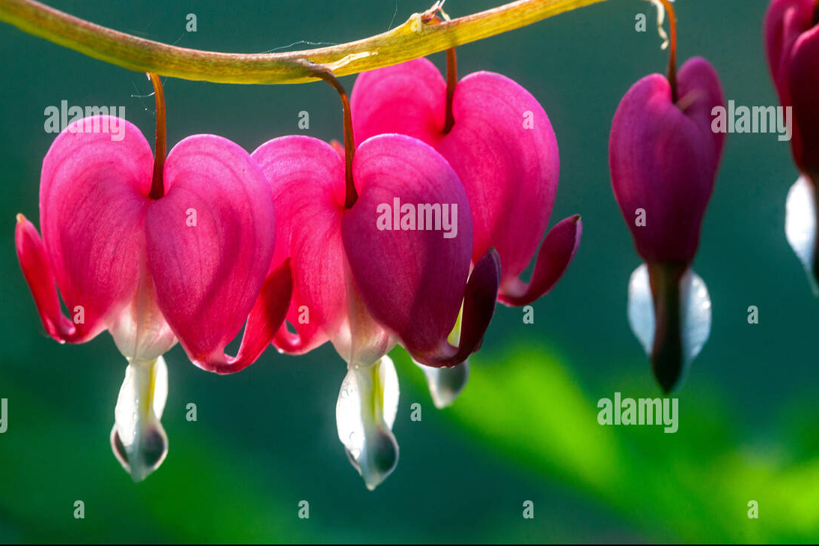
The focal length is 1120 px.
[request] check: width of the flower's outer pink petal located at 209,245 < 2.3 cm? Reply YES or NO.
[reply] YES
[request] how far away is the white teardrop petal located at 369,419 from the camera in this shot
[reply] About 9 cm
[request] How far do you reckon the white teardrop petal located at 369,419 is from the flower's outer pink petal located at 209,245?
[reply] About 2 cm
